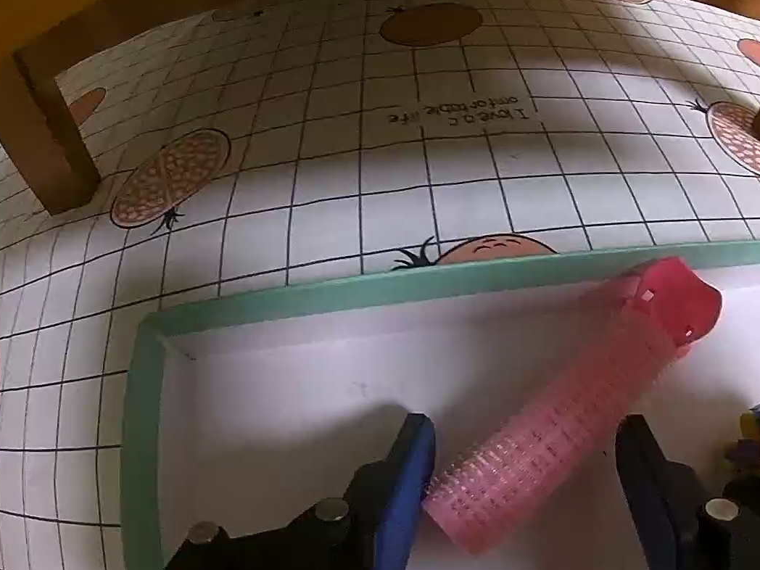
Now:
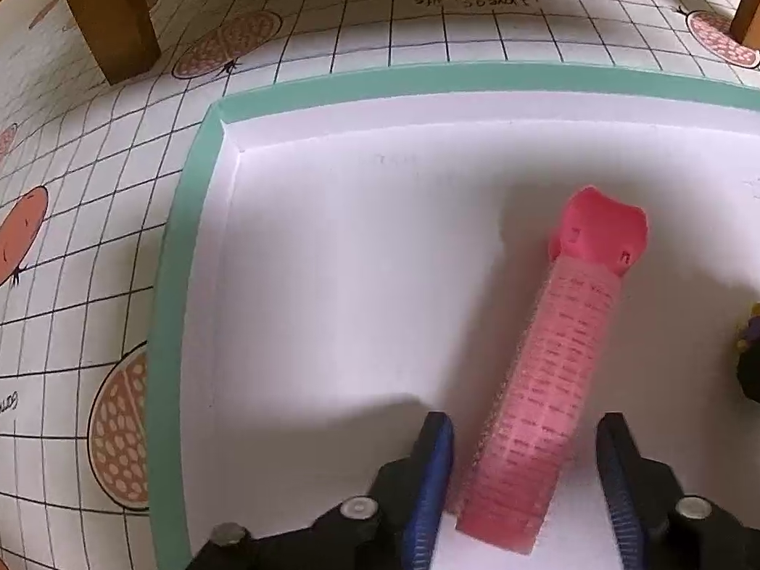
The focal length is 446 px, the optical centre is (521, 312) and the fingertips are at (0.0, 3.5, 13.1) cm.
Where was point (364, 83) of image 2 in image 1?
[326, 295]
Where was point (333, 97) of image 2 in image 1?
[291, 310]
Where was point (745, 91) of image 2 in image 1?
out of view
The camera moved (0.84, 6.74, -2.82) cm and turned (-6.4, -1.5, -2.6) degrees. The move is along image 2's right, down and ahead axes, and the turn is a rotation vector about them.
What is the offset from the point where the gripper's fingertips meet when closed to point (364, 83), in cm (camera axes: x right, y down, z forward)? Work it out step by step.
In image 1: (326, 295)
Lens distortion: too large to triangulate
Depth by eye ≈ 14.8 cm
Right of the camera ≈ -6.1 cm
Down from the camera ≈ -8.8 cm
Offset = (right, down, depth) − fingertips = (-6.1, -8.8, 14.8) − (0.0, 3.5, 13.1) = (-6.1, -12.3, 1.7) cm
If I closed now, would that point be between the fingertips? no
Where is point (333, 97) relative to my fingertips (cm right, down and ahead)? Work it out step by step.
In image 1: (291, 310)
Lens distortion: too large to triangulate
Depth by eye ≈ 15.0 cm
Right of the camera ≈ -7.4 cm
Down from the camera ≈ -8.5 cm
Offset = (right, down, depth) − fingertips = (-7.4, -8.5, 15.0) − (0.0, 3.5, 13.1) = (-7.4, -12.0, 1.9) cm
If I closed now, would that point be between the fingertips? no
